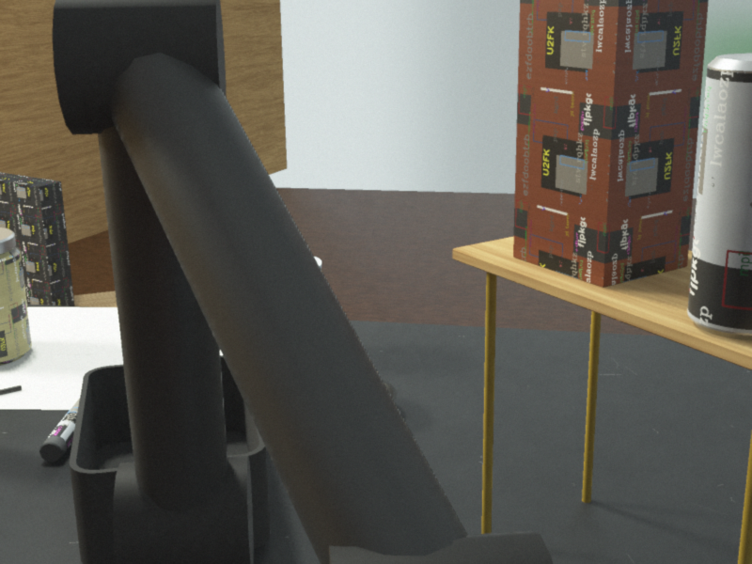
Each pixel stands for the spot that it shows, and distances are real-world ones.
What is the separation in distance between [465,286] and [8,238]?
2974mm

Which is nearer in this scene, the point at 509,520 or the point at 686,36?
the point at 686,36

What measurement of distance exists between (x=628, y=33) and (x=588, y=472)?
1.136 feet

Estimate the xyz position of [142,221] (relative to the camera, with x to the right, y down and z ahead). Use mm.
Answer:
(-104, -27, 452)

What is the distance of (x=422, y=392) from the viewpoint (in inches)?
37.90

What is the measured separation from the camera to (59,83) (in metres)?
0.419

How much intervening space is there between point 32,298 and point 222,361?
1.406 metres

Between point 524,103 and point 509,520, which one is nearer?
point 524,103

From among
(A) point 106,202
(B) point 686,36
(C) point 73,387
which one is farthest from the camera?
(C) point 73,387

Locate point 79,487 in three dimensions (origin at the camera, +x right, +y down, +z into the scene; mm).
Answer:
(-196, 136, 674)

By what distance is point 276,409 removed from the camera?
0.343 metres

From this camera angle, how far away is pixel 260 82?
583.7 cm

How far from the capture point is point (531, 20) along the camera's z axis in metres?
0.592

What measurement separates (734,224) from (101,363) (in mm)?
729

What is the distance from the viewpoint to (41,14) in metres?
4.299

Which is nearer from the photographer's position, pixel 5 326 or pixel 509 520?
pixel 509 520

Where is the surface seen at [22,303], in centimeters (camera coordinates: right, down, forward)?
(-36.4, 2.2, 104.9)

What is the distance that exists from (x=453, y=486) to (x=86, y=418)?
28.6 centimetres

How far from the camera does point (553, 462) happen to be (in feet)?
2.708

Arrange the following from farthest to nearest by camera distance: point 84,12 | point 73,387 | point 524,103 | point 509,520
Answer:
1. point 73,387
2. point 509,520
3. point 524,103
4. point 84,12

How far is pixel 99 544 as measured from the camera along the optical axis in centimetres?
68.3

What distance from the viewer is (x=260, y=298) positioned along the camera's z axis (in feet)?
1.177

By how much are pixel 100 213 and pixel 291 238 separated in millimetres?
4578
